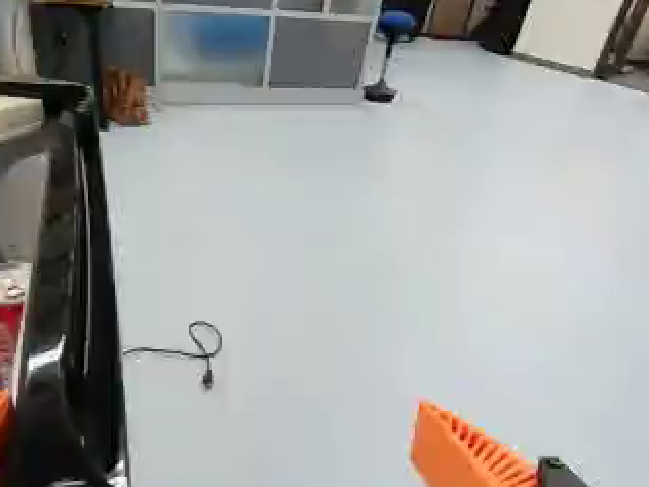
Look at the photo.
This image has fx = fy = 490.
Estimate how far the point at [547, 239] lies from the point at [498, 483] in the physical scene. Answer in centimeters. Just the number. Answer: 260.4
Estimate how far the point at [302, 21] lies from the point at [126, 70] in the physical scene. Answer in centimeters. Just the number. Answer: 142.0
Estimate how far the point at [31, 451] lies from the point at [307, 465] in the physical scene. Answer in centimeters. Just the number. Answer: 107.3
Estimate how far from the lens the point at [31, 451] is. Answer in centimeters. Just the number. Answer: 12.6
